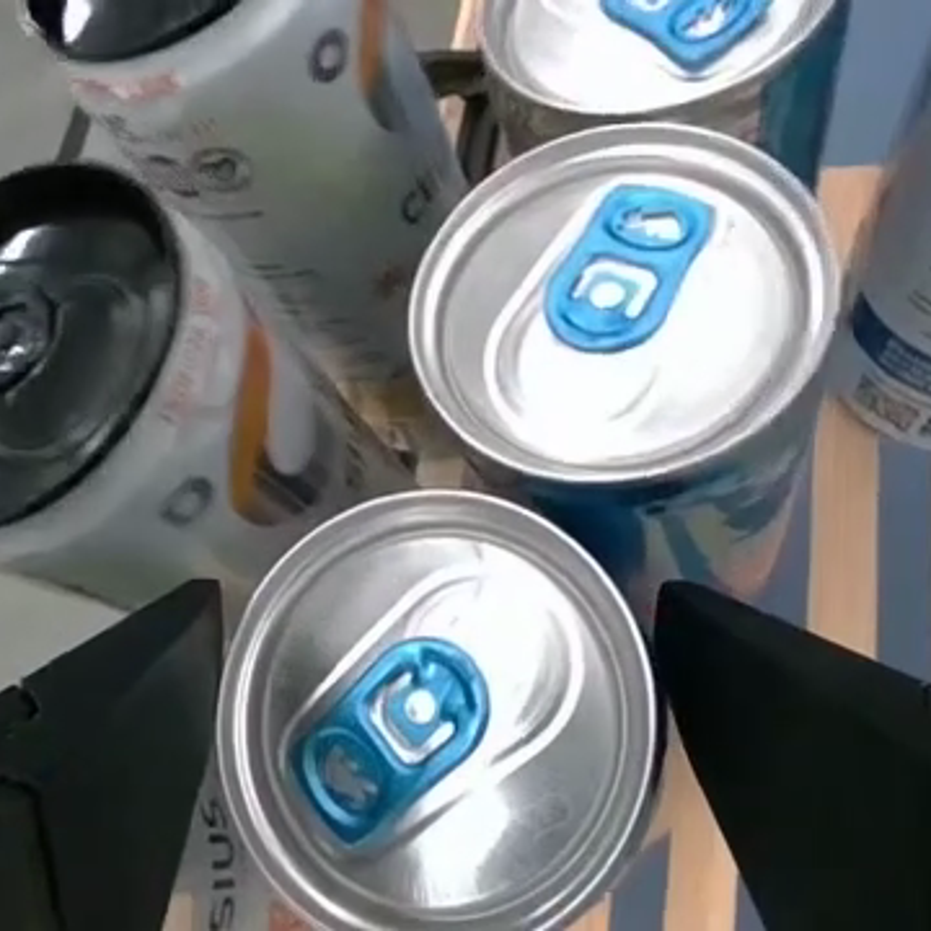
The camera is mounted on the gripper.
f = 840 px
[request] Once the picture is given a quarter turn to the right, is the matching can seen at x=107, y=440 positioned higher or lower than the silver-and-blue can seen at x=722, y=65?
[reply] higher
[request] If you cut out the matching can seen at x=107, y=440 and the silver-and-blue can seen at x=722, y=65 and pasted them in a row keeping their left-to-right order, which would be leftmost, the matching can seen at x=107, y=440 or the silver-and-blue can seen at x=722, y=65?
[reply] the matching can
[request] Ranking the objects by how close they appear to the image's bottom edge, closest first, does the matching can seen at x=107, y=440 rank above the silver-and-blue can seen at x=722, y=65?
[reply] yes
